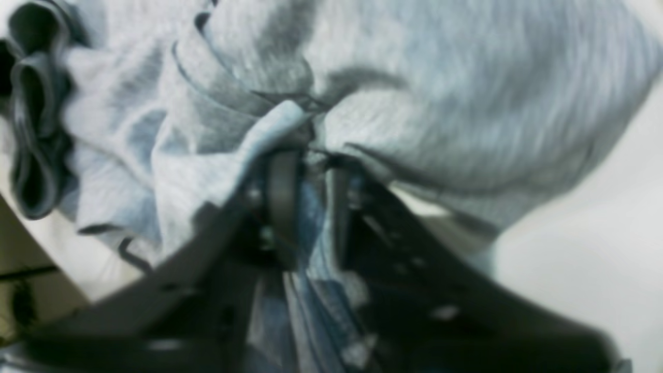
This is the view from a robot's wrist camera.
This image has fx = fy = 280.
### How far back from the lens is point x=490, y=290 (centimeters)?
5.5 centimeters.

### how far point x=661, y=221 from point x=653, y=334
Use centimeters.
About 3.1 centimeters, straight-line.

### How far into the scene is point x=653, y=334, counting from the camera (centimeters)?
Depth: 7.5 centimeters.

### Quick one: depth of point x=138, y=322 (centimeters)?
I'd say 4.7 centimeters.

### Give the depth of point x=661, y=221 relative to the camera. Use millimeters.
The depth is 73 millimeters.

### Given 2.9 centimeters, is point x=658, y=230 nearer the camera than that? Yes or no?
No.

